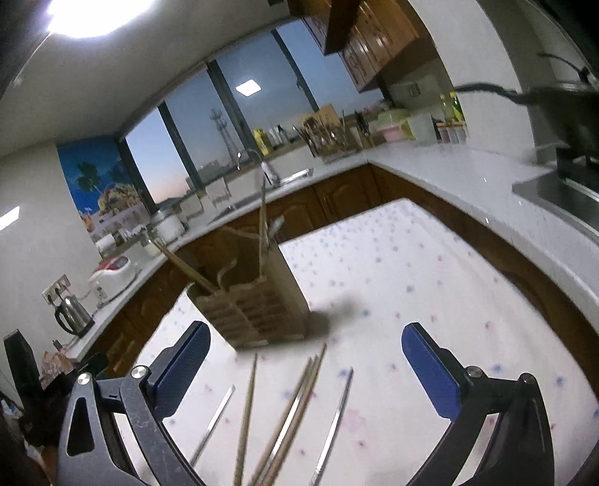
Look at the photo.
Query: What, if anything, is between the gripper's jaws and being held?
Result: The gripper is not holding anything; its jaws are open.
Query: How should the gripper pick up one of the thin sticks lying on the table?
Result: Line the jaws up across the stick's narrow width and close them gently around its middle.
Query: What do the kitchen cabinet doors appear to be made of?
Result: Brown wood
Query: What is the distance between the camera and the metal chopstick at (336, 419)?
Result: 195 mm
